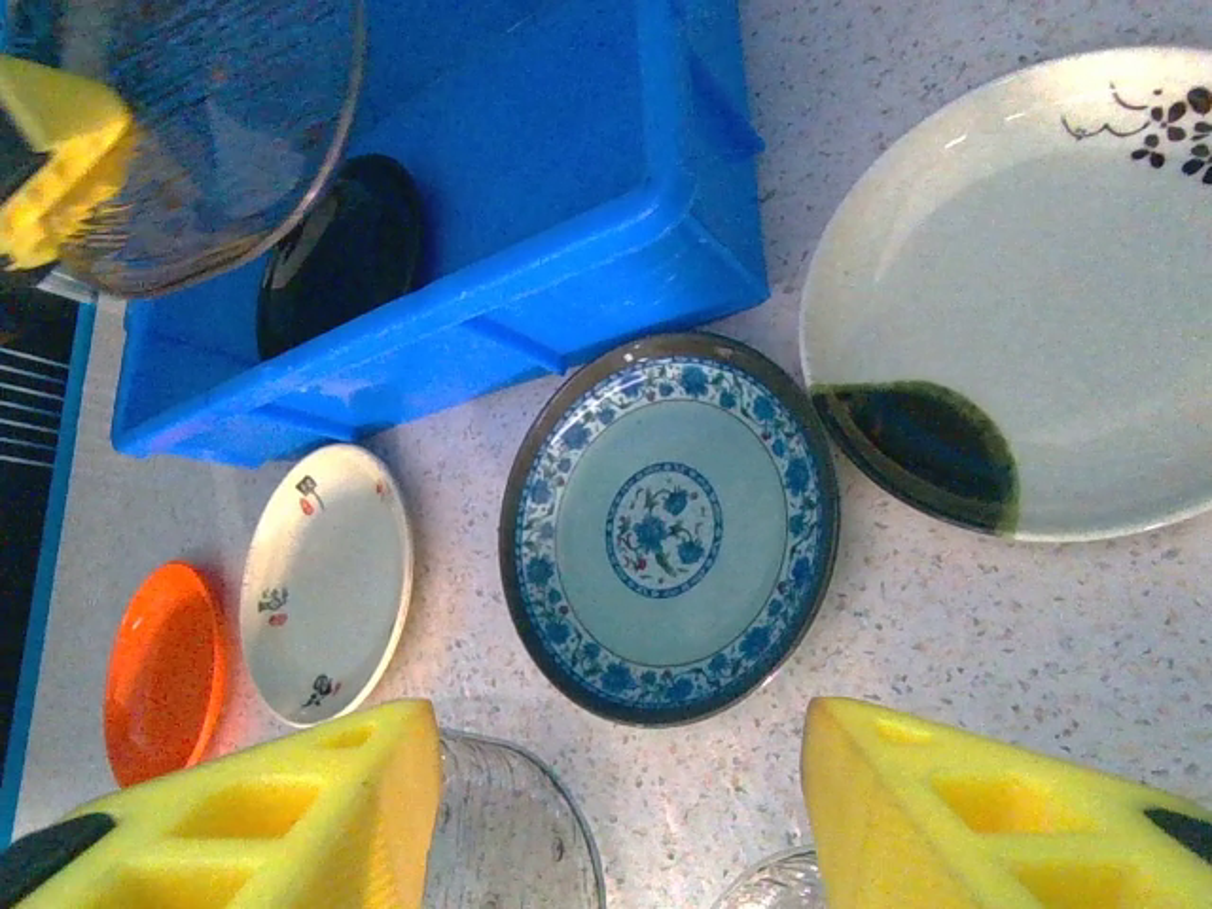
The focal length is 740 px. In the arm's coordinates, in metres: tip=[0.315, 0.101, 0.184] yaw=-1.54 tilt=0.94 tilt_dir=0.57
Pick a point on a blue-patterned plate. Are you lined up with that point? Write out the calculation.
Blue-patterned plate: pixel (667, 527)
Spot straight below the gripper: (940, 709)
Gap right in the picture ≈ -0.092 m
Gap up in the picture ≈ 0.069 m
Picture right, in the arm's axes = (cos(yaw), sin(yaw)) = (cos(-1.54), sin(-1.54)) = (0.031, -1.000)
Picture up, in the arm's axes = (-sin(yaw), cos(yaw)) = (1.000, 0.031)
Move = gap right × picture right + gap up × picture up = -0.092 × (0.031, -1.000) + 0.069 × (1.000, 0.031) = (0.066, 0.094) m
Target = tip + move = (0.315, 0.101) + (0.066, 0.094) = (0.381, 0.195) m
Length of the move = √(0.066² + 0.094²) = 0.115 m
Lined up (within 0.02 m)? 0.115 ≥ 0.02, so no
